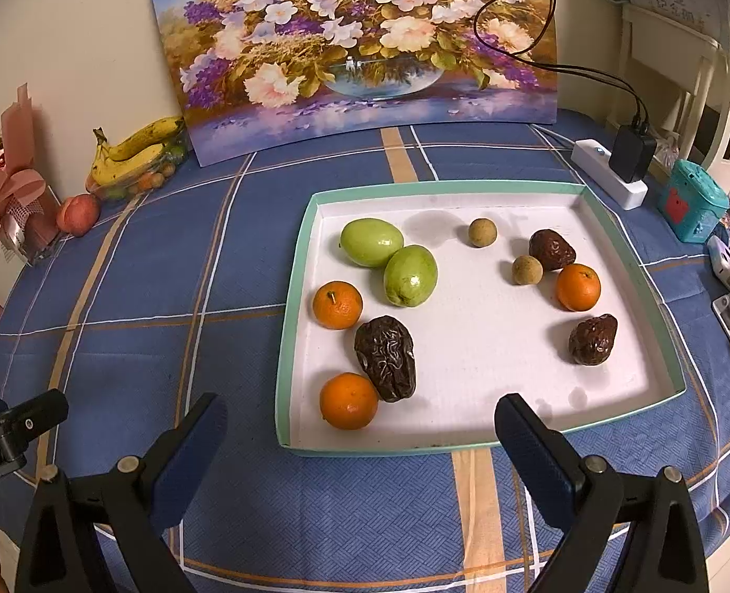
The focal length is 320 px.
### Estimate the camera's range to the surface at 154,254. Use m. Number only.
0.330

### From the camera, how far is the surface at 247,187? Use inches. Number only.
14.8

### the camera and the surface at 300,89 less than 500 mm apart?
yes

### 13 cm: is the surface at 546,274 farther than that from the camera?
yes

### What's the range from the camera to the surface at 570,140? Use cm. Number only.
37.3

